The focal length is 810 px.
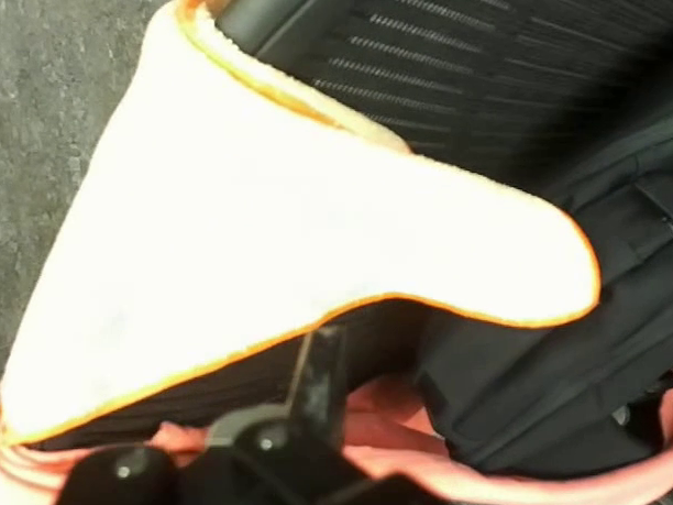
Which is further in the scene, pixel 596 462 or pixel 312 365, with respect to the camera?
pixel 596 462

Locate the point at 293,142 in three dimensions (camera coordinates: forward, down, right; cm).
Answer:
(25.7, -3.5, -1.3)

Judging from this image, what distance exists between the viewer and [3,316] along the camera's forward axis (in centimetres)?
181.9

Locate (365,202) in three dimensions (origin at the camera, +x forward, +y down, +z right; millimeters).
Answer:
(280, -17, 10)

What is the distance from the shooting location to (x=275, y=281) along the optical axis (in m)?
0.311

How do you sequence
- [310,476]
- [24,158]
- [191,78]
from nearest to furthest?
[310,476]
[191,78]
[24,158]

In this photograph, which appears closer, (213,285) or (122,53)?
(213,285)

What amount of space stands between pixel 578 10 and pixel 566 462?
0.830 feet

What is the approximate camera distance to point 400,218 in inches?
11.33

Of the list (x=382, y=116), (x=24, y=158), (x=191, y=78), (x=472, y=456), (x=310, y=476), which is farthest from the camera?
(x=24, y=158)

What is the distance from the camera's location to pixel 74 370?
327 mm

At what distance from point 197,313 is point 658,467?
1.080 feet

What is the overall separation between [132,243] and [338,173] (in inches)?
3.08

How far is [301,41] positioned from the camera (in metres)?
0.250

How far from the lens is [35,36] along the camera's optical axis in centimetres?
148.8

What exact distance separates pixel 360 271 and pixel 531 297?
7.0 cm

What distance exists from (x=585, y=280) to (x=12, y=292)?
1.657 m

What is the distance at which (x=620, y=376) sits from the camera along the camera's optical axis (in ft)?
1.213

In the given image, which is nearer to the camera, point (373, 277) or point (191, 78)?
point (191, 78)

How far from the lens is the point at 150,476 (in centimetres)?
10.7

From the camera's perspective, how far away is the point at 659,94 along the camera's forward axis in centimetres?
35.0

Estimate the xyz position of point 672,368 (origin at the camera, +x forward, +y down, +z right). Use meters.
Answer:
(0.363, 0.054, 0.156)

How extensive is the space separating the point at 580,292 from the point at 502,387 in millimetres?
78
